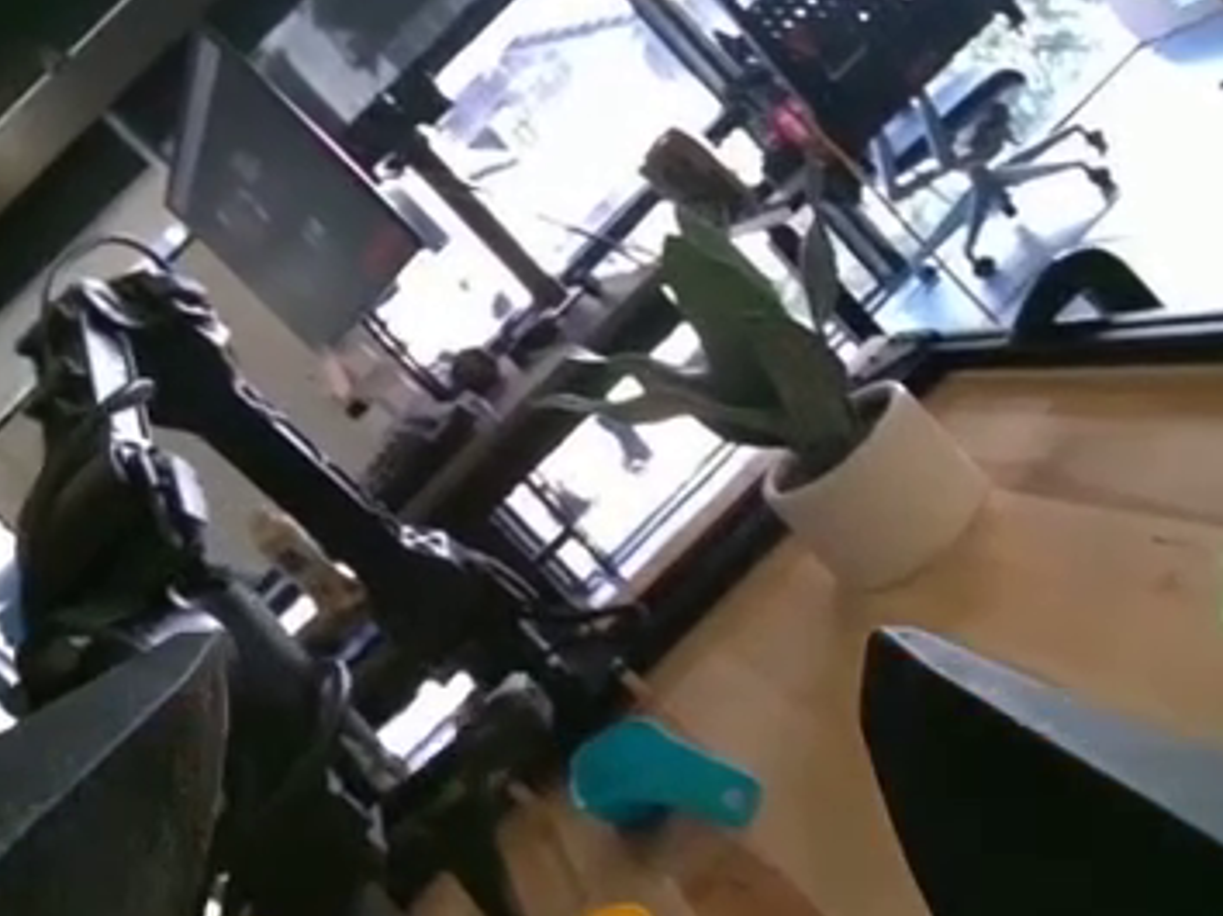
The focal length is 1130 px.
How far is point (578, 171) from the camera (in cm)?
364.2
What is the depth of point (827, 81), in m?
2.29
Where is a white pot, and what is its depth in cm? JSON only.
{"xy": [879, 513], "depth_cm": 59.9}
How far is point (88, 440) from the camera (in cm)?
49.5
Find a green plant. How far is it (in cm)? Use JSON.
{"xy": [761, 388], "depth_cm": 60.3}
